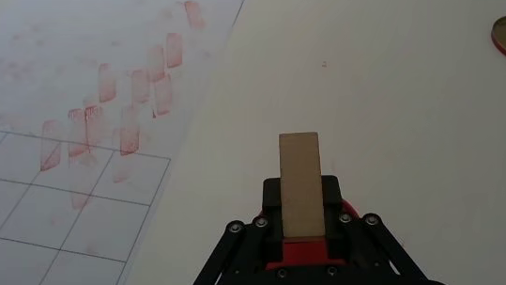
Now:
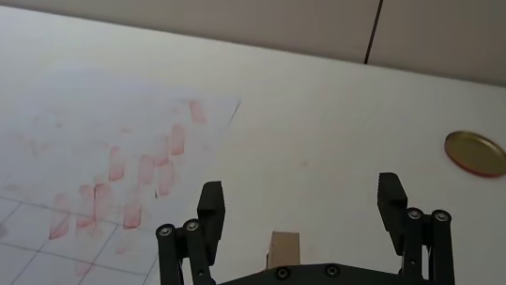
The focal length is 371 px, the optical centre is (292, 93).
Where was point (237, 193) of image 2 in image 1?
[247, 106]
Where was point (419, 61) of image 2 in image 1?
out of view
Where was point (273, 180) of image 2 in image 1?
[287, 88]
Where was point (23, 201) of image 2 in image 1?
[9, 131]
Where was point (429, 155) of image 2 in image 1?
[473, 48]
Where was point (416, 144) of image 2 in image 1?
[457, 35]
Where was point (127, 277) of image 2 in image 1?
[129, 207]
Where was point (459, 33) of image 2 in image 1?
out of view
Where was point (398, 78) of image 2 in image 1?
out of view
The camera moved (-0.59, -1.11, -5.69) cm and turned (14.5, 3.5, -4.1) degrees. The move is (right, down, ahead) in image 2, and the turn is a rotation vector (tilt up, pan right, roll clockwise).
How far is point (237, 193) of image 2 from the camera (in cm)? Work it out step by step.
Same point in image 1: (247, 106)
Lens distortion: small
With the camera's turn undone = (247, 106) rotated by (-14.5, -3.5, 4.1) degrees = (217, 199)
Disparity in x = 217 - 237 = -20 px
Pixels from centre = 217 - 292 = -75 px
Depth = (focal length * move right - pixels from centre * move ahead) / disparity = (371 * (-0.59) - (-75) * (-5.69)) / (-20) = (-218.89 - 426.75) / (-20) = -645.64 / (-20) = 32.3 cm
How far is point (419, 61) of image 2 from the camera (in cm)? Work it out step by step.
Same point in image 1: out of view, so can't triangulate
Depth: about 49.1 cm
